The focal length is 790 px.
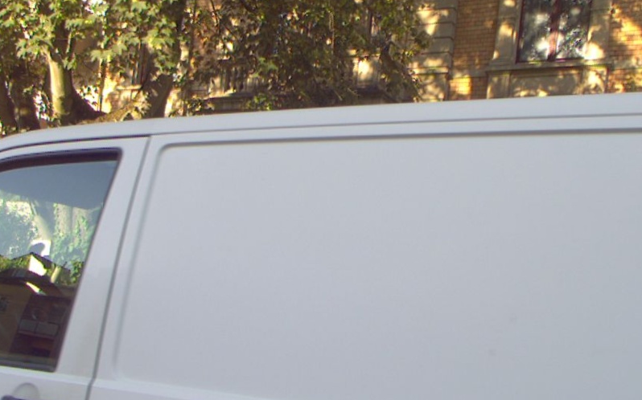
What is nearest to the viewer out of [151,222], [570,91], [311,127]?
[570,91]

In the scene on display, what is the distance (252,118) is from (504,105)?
0.70 meters

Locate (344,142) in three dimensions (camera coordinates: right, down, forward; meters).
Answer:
(0.05, -0.12, 1.85)

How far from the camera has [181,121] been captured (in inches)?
80.8

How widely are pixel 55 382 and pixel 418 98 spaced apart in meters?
1.74

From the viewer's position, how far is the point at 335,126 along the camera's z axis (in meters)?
1.74

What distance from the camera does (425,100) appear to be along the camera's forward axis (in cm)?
166

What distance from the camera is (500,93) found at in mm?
1562

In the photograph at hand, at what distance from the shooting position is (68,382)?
8.67 ft

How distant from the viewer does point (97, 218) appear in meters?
1.98

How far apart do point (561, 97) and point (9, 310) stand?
70.0 inches

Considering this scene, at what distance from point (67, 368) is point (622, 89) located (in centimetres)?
160

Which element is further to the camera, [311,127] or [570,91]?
[311,127]

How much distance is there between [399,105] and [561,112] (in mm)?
315

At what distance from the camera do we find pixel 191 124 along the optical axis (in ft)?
7.34

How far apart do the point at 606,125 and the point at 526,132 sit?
157 mm

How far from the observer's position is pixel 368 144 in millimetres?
1827

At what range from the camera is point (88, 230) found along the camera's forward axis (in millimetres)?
2025

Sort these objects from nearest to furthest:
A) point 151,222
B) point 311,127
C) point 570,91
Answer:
point 570,91 < point 311,127 < point 151,222

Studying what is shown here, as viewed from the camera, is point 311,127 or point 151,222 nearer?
point 311,127

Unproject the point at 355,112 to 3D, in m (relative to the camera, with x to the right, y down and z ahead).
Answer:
(0.08, -0.20, 1.98)

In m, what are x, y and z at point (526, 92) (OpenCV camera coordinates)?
(0.37, -0.18, 1.53)
